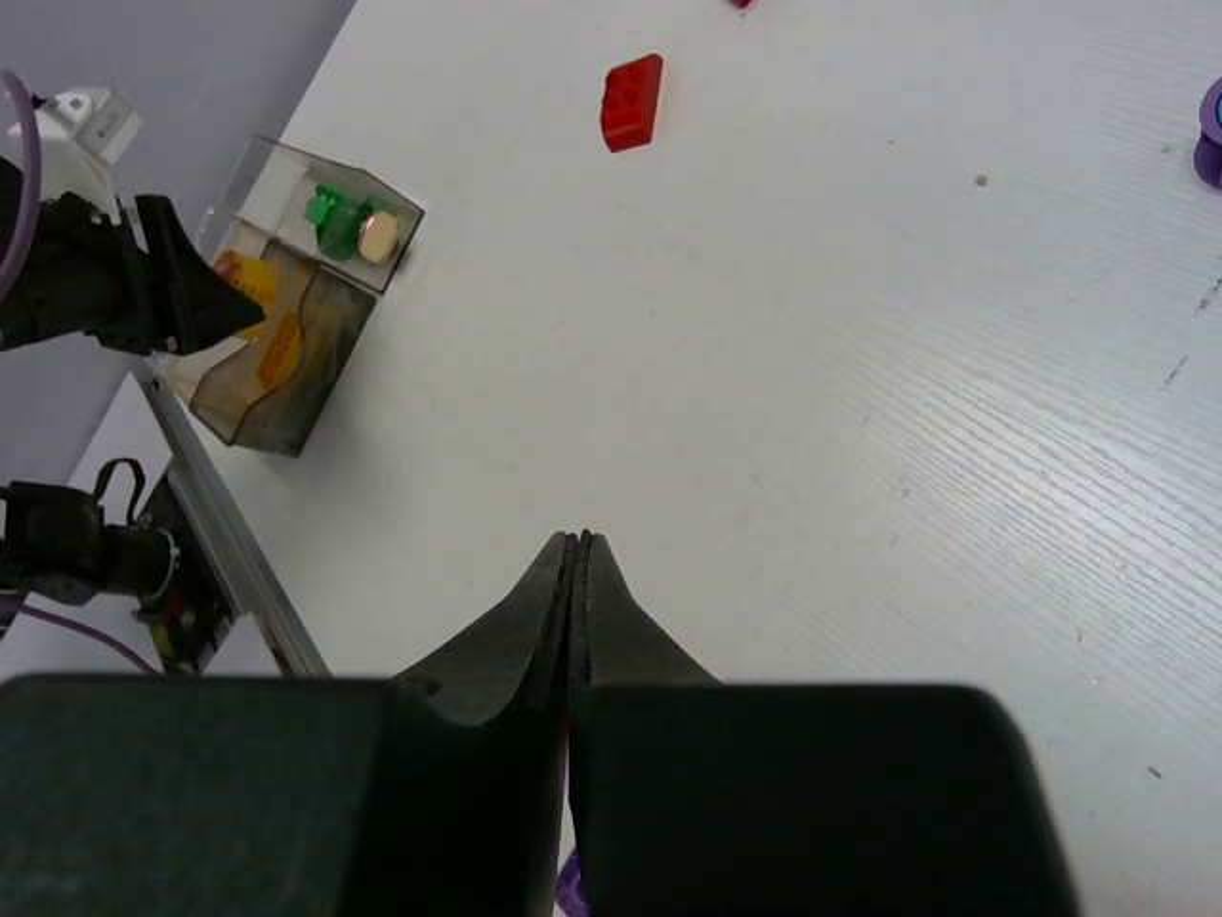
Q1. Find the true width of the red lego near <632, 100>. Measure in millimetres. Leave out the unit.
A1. 39

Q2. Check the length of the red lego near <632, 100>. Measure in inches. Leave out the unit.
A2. 2.2

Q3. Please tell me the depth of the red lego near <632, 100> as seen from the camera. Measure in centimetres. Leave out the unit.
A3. 48.5

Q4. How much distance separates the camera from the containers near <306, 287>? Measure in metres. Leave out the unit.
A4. 0.592

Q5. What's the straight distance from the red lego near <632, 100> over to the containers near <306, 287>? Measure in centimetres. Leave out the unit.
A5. 29.4

